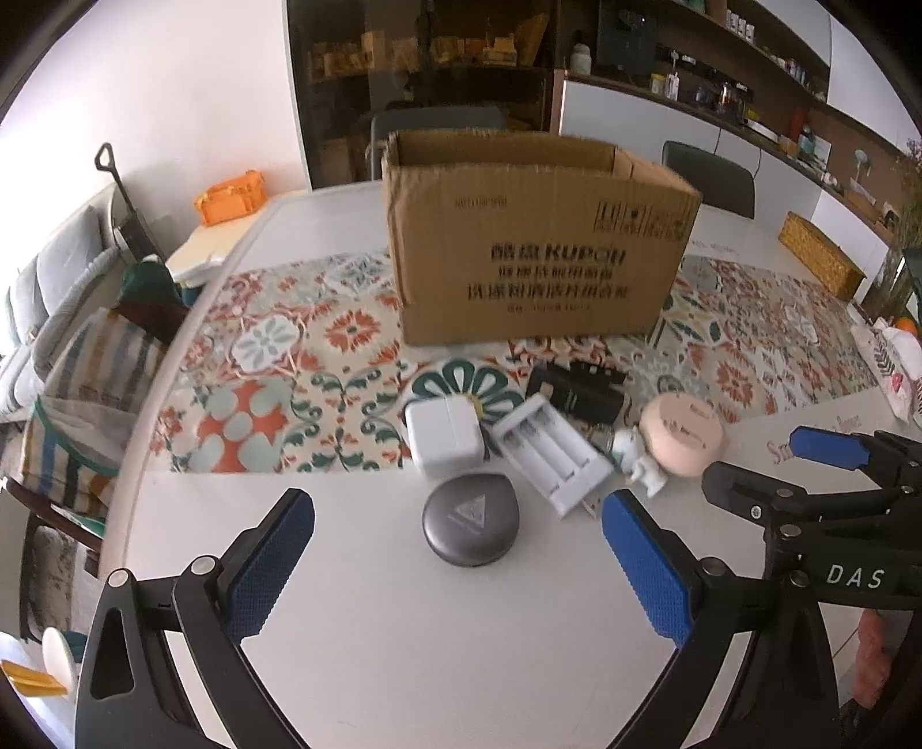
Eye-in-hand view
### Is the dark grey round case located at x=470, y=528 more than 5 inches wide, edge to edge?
nope

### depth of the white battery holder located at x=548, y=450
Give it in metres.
Approximately 0.228 metres.

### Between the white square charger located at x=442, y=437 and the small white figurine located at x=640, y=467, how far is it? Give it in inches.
They're about 5.1 inches apart.

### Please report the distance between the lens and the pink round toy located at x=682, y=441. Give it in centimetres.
I'd estimate 19.9 centimetres.

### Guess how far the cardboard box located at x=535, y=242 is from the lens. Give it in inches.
Close to 8.8 inches.

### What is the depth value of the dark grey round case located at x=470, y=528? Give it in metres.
Its depth is about 0.181 metres.

